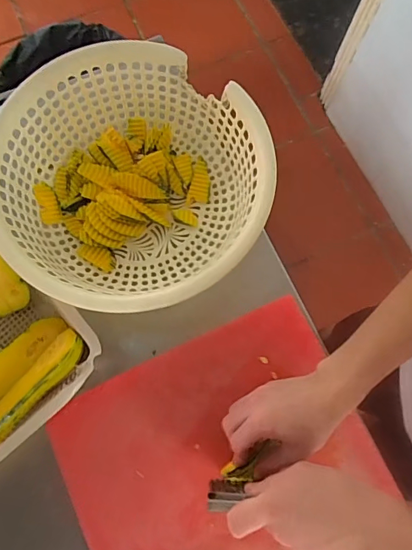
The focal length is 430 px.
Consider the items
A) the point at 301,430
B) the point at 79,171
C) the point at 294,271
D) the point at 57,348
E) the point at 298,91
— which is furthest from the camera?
the point at 298,91

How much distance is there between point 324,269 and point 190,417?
1123mm

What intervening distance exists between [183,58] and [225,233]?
0.773 ft

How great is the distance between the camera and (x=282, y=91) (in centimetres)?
175.0

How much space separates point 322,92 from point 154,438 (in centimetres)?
153.7

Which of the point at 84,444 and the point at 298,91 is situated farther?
the point at 298,91

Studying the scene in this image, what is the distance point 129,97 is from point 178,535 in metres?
0.578

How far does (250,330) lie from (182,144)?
296 mm

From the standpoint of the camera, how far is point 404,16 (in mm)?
1119

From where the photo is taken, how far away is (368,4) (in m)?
1.208

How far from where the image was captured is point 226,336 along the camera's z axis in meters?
0.556

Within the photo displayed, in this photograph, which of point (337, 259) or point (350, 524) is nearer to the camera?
point (350, 524)

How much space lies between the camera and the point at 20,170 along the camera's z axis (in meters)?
0.564

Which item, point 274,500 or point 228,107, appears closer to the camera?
point 274,500

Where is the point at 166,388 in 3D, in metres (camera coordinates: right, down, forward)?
(-0.050, 0.142, 0.545)

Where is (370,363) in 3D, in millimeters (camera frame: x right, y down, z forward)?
(161, 86, 428)

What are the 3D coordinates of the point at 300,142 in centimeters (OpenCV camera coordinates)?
(36.5, -51.6, 165.7)

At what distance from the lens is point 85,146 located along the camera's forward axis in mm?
629

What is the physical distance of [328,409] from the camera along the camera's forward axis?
0.435 meters

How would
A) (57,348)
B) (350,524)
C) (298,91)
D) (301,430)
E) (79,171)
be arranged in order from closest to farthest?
(350,524) < (301,430) < (57,348) < (79,171) < (298,91)

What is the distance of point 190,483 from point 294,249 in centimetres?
112.6

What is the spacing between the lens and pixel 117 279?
0.590 m

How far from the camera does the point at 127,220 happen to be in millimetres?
594
